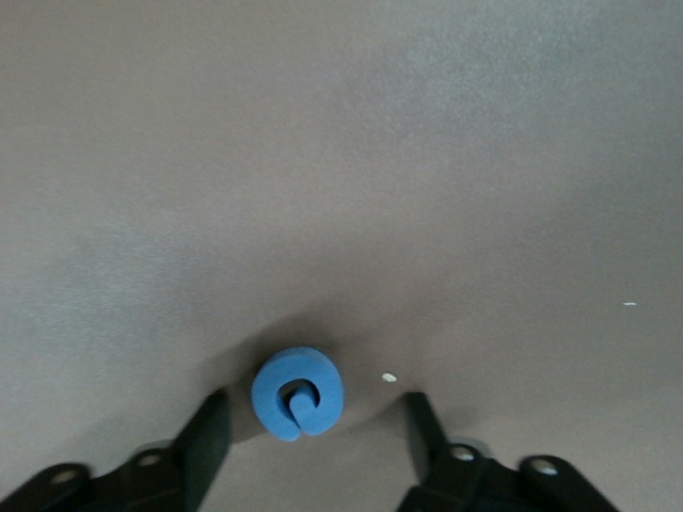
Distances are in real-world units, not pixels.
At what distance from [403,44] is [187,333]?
0.396ft

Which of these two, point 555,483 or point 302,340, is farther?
point 302,340

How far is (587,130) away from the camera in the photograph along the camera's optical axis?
131 mm

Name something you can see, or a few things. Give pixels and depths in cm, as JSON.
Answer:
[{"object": "round blue letter", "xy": [298, 393], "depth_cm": 13.9}]

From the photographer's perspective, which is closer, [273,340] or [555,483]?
[555,483]

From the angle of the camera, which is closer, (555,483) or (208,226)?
(555,483)

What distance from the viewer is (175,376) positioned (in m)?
0.149

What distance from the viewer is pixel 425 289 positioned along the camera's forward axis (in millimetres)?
141

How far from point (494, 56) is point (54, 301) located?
170 millimetres

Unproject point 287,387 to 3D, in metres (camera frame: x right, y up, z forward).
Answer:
(-0.020, -0.045, 0.143)

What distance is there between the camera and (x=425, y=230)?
0.452ft

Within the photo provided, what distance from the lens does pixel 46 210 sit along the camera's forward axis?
0.457ft

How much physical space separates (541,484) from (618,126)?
11.0 cm

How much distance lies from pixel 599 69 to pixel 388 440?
143mm

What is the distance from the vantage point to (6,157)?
136mm

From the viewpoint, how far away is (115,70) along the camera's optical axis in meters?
0.131

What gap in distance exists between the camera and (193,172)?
0.136 meters

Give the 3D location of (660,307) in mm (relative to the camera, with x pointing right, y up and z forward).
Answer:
(108, -17, 140)
